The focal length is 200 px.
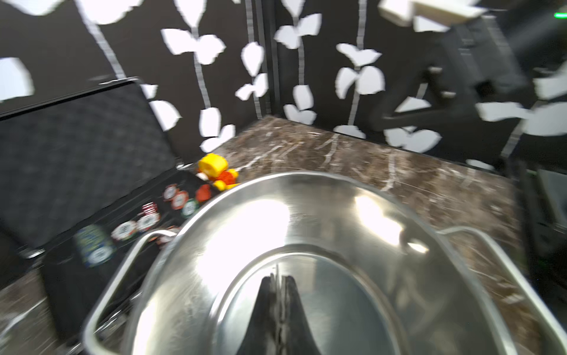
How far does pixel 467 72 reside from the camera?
142 millimetres

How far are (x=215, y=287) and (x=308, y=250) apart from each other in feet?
0.510

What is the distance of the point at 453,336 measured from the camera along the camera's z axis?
0.526 ft

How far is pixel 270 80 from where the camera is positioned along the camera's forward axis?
0.787 m

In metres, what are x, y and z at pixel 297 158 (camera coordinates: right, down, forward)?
(0.054, -0.037, 0.565)

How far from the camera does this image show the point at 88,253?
1.091 feet

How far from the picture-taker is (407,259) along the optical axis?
20.9cm

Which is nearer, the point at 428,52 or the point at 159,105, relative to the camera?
the point at 428,52

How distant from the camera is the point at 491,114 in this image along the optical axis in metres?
0.481

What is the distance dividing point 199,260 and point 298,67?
678mm

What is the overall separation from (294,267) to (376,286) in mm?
124

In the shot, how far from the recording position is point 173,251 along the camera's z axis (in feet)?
0.624

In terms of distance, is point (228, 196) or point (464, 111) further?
point (228, 196)

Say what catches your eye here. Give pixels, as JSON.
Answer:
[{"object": "spoon", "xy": [277, 278]}]

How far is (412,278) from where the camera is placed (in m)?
0.206

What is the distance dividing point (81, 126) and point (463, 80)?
1.786 ft

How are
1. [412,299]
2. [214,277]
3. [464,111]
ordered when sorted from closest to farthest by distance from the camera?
1. [464,111]
2. [412,299]
3. [214,277]

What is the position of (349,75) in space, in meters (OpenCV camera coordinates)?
(0.223, -0.284, 0.623)
